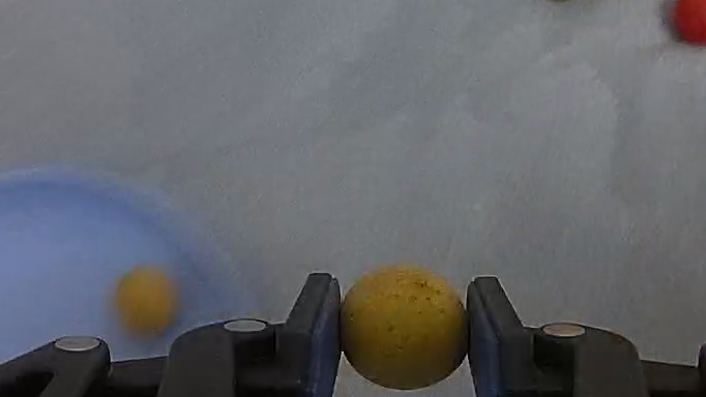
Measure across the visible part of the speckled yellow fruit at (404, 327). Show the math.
Physical size: about 2.2 cm
Edges: (404, 265), (404, 391)
Size in pixels = 391 - 265 = 126 px
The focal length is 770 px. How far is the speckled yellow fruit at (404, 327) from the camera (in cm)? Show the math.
Distance = focal length * physical size / size in pixels = 770 * 2.2 / 126 = 13.4 cm
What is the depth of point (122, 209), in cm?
29.3
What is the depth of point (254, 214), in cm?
31.9
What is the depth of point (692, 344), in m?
0.29
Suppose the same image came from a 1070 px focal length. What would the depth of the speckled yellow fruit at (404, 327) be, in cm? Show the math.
Distance = focal length * physical size / size in pixels = 1070 * 2.2 / 126 = 18.7 cm
